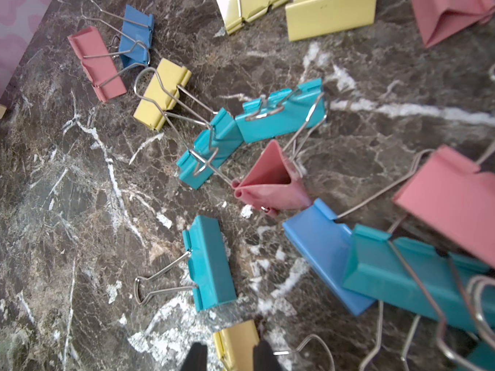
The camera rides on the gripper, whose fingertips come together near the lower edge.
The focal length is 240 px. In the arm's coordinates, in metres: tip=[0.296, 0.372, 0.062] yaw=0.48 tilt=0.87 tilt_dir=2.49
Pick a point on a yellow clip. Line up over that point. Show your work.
Yellow clip: pixel (236, 331)
Where the gripper would land: (266, 338)
Offset right in the image ≈ -0.010 m
Offset up in the image ≈ 0.004 m
Image right, in the arm's axes = (cos(yaw), sin(yaw)) = (cos(0.48), sin(0.48)) = (0.887, 0.462)
Image up, in the arm's axes = (-sin(yaw), cos(yaw)) = (-0.462, 0.887)
Move = offset right * image right + offset up * image up = -0.010 * (0.887, 0.462) + 0.004 * (-0.462, 0.887) = (-0.011, -0.001) m
Target = tip + move = (0.296, 0.372) + (-0.011, -0.001) = (0.285, 0.371) m
Distance to move = sqrt((-0.011)^2 + (-0.001)^2) = 0.011 m
Lined up to begin with (within 0.02 m)? 0.011 < 0.02, so yes
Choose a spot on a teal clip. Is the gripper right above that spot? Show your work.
Teal clip: pixel (212, 262)
Where the gripper would land: (266, 338)
Offset right in the image ≈ -0.025 m
Offset up in the image ≈ 0.039 m
Image right, in the arm's axes = (cos(yaw), sin(yaw)) = (cos(0.48), sin(0.48)) = (0.887, 0.462)
Image up, in the arm's axes = (-sin(yaw), cos(yaw)) = (-0.462, 0.887)
Move = offset right * image right + offset up * image up = -0.025 * (0.887, 0.462) + 0.039 * (-0.462, 0.887) = (-0.040, 0.023) m
Target = tip + move = (0.296, 0.372) + (-0.040, 0.023) = (0.256, 0.395) m
Distance to move = sqrt((-0.040)^2 + 0.023^2) = 0.046 m
Lined up (within 0.02 m)? 0.046 >= 0.02, so no
